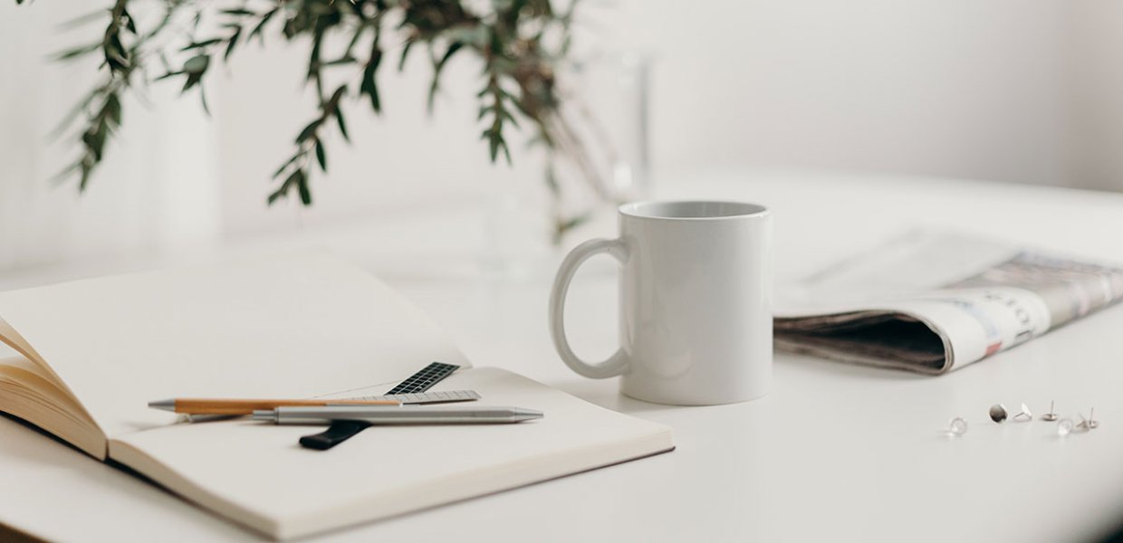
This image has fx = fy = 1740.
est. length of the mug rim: 82 millimeters.
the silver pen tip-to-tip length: 139 millimeters.
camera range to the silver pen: 842 millimeters.
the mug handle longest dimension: 69 millimeters.
